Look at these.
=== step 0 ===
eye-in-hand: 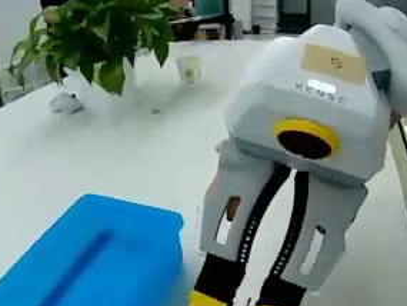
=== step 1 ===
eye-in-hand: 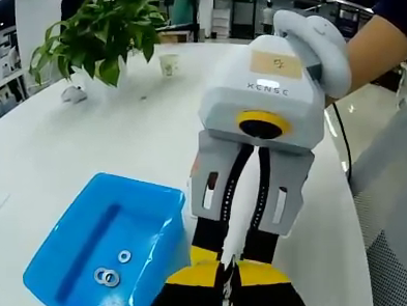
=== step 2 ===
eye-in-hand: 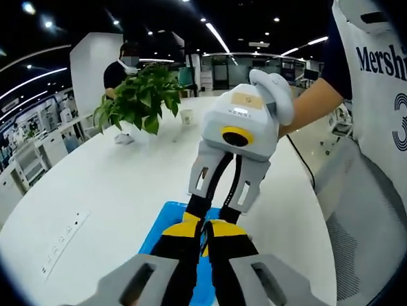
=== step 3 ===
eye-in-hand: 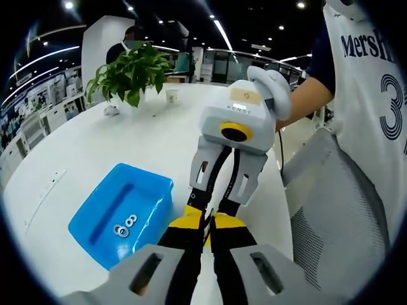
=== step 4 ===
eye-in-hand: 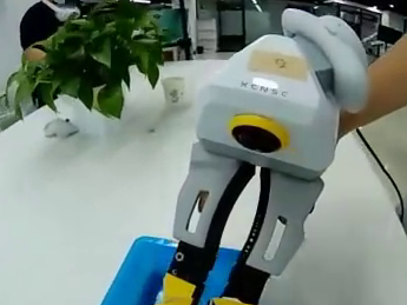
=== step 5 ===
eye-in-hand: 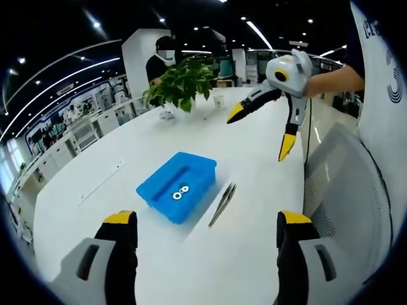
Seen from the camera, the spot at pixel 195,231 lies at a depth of 8.9 in.
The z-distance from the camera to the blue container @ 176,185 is 13.1 in.
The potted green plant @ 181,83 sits 21.2 in from the camera.
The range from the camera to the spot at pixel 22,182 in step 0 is 17.5 in.
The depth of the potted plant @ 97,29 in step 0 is 19.6 in.
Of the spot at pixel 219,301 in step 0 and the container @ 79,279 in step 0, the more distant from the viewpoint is the container @ 79,279 in step 0.
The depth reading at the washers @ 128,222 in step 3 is 6.9 in.
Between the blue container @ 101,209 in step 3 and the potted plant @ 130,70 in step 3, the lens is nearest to the blue container.
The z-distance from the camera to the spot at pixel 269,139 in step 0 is 5.1 in.
